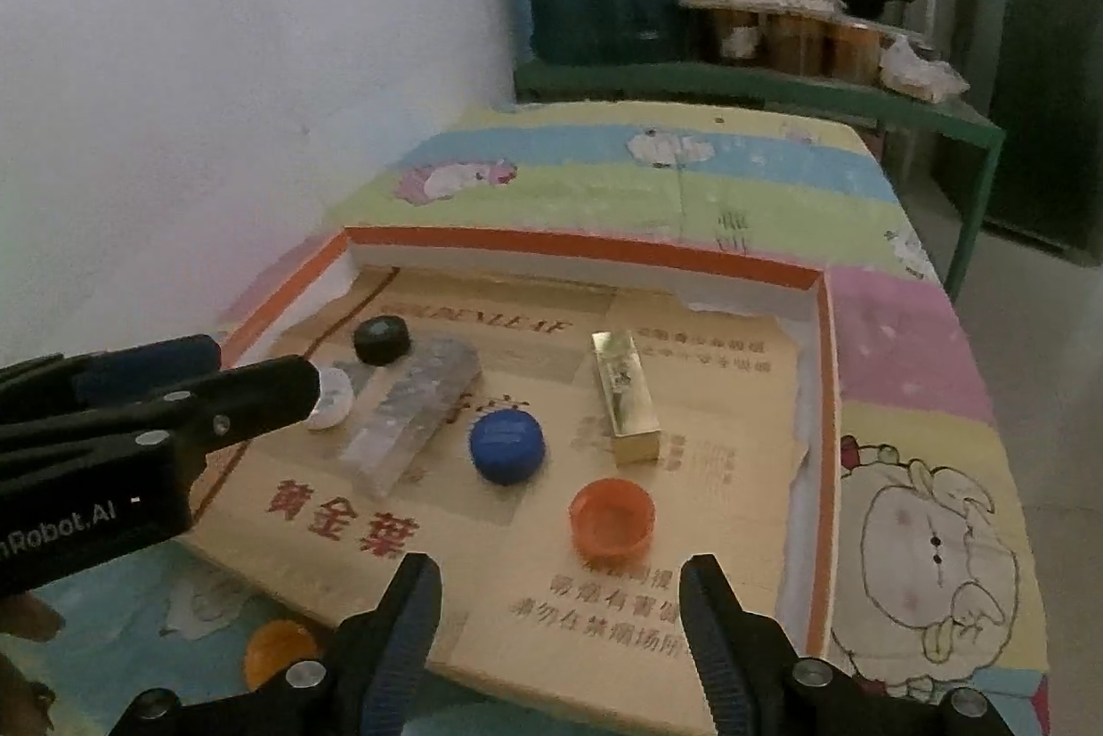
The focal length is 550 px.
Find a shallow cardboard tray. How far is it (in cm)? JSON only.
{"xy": [575, 252], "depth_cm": 29.9}
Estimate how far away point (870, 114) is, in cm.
64.7
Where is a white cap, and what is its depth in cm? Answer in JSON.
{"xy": [332, 399], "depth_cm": 24.7}
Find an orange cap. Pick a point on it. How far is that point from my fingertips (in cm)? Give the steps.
Where the fingertips would meet: pixel (569, 573), depth ≈ 12.9 cm
Orange cap: pixel (612, 518), depth ≈ 19.4 cm
Ahead = object depth - fingertip depth = 19.4 - 12.9 = 6.5 cm
Right of the fingertips ≈ 1.6 cm
Down from the fingertips ≈ -0.2 cm
Distance = √(ahead² + right² + down²) = √(6.5² + 1.6² + (-0.2)²) = 6.7 cm
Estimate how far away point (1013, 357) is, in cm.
97.6
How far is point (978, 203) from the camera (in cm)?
66.2
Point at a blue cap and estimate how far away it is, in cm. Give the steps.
Location: (508, 444)
Edges: (498, 409), (516, 485)
Apparent size = √((516 - 498)² + (485 - 409)²) = 78 px
Real size ≈ 3.1 cm
Depth = focal length · real size / apparent size = 550 · 3.1 / 78 = 21.9 cm
